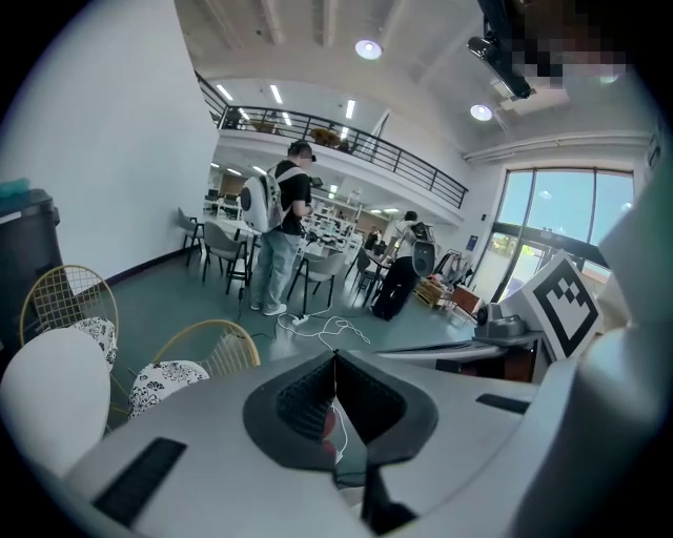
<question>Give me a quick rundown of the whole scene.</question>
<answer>It's a wide fisheye view of a bright, open indoor workspace with an upper level behind a railing and tall windows on the right. Two people are standing among chairs and tables, with loose cables on the floor. The gripper's dark jaws are in the foreground.</answer>
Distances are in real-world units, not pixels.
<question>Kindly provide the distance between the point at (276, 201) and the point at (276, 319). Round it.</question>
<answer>roughly 1.1 m</answer>
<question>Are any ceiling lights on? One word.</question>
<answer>Yes</answer>
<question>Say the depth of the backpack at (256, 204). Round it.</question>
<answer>roughly 1.1 m</answer>
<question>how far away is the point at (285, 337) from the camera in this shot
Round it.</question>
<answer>roughly 1.3 m</answer>
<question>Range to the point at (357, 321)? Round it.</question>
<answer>roughly 1.9 m</answer>
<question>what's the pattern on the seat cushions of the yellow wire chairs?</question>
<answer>A black floral-like print on white.</answer>
